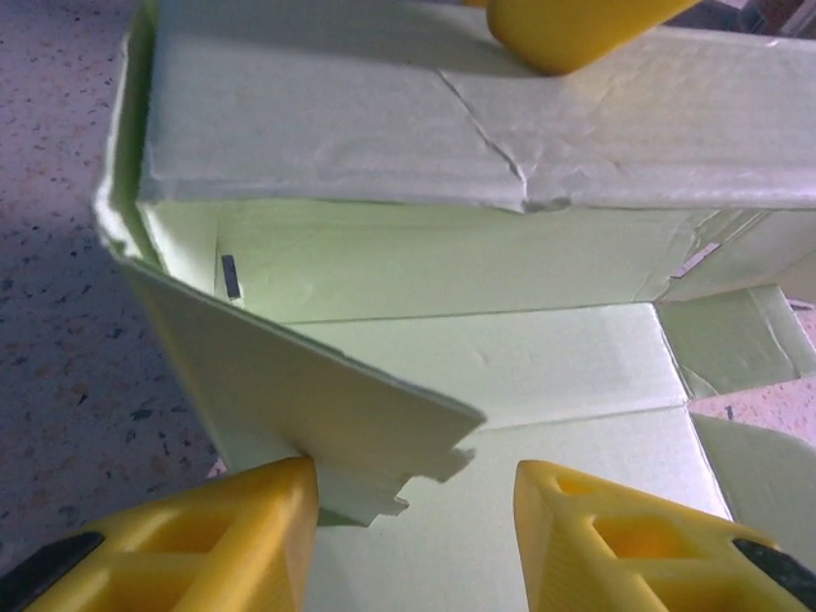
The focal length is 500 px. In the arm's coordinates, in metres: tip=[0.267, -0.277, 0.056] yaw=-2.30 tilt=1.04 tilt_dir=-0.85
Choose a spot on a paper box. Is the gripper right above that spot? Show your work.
Paper box: pixel (315, 165)
Spot straight below the gripper: (414, 487)
Offset right in the image ≈ -0.023 m
Offset up in the image ≈ 0.026 m
Image right, in the arm's axes = (cos(yaw), sin(yaw)) = (cos(-2.30), sin(-2.30)) = (-0.666, -0.746)
Image up, in the arm's axes = (-sin(yaw), cos(yaw)) = (0.746, -0.666)
Move = offset right * image right + offset up * image up = -0.023 * (-0.666, -0.746) + 0.026 * (0.746, -0.666) = (0.035, 0.000) m
New position = tip + move = (0.267, -0.277) + (0.035, 0.000) = (0.302, -0.277) m
Length of the move = sqrt(0.035^2 + 0.000^2) = 0.035 m
Lined up (within 0.02 m)? 0.035 >= 0.02, so no
